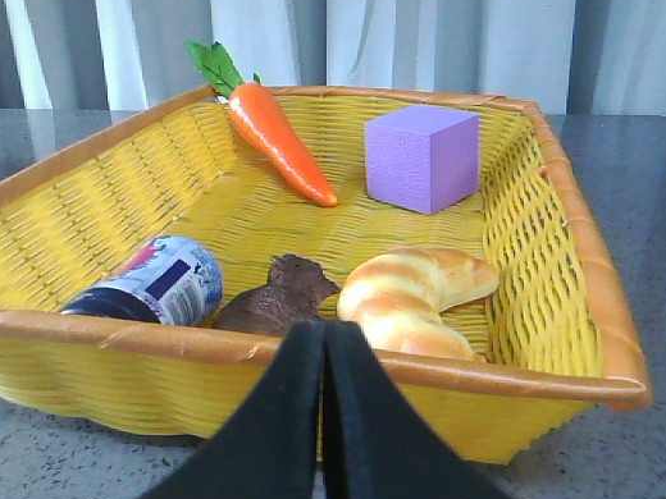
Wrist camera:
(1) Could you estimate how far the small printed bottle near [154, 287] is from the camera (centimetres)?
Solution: The small printed bottle near [154, 287] sits about 26.8 cm away.
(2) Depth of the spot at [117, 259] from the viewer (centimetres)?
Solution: Somewhere near 37.8 cm.
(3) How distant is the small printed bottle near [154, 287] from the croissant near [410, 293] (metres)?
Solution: Close to 0.114 m.
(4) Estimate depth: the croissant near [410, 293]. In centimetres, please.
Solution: It's roughly 29.0 cm from the lens.
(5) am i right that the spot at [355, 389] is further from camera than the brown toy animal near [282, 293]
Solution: nope
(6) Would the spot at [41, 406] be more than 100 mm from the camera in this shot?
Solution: yep
